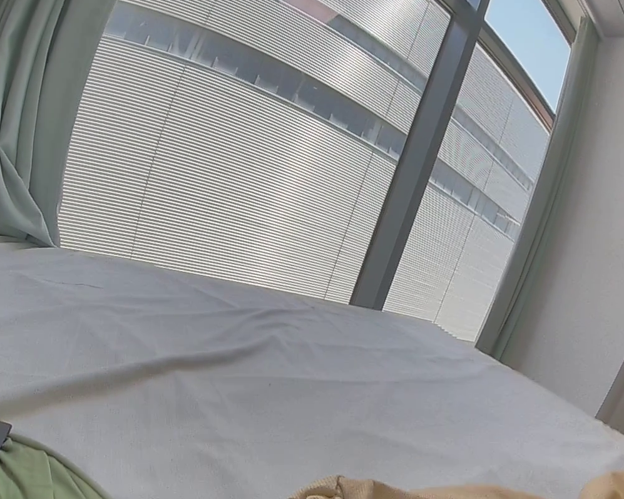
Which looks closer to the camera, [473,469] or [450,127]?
[473,469]

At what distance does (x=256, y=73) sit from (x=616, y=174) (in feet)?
6.890

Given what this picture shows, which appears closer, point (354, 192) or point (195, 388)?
point (195, 388)

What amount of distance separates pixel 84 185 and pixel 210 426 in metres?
0.948

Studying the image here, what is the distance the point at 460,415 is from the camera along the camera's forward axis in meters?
0.518

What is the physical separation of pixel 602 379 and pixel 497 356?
67.5cm

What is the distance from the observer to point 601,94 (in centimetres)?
174.0

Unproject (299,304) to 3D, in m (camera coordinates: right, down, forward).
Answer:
(-0.042, 0.177, 1.055)

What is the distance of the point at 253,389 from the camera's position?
0.425 meters

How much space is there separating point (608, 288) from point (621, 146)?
959mm

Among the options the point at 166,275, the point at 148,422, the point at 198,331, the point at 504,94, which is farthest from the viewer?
the point at 504,94

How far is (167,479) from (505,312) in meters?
2.064

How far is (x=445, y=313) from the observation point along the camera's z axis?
5.673 ft

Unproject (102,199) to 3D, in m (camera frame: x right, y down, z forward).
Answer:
(-0.660, -0.187, 0.971)

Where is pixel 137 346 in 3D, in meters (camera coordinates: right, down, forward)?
(-0.261, 0.129, 0.438)

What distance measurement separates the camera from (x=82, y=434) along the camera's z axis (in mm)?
238

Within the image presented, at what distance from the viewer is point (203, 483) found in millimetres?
230

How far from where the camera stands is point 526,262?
1.792m

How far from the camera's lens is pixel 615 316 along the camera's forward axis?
1.351m

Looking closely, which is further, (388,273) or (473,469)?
(388,273)

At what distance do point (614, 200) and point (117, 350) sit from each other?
2.439 meters

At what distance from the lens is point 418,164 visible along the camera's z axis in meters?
1.467

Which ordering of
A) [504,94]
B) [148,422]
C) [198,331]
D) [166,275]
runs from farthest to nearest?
[504,94] > [166,275] > [198,331] > [148,422]
